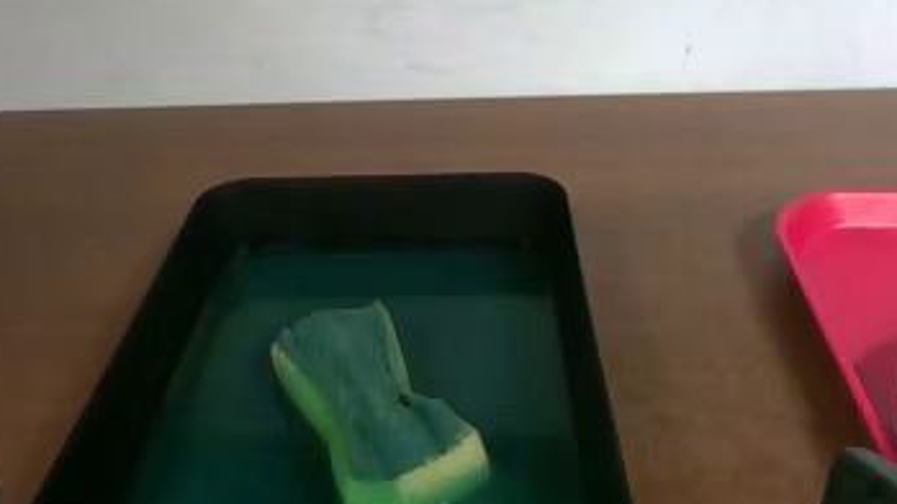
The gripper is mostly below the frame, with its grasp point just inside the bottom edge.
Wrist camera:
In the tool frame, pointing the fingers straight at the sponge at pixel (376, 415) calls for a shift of 1.4 cm left and 13.1 cm down.
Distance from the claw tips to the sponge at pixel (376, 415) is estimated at 21.6 cm.
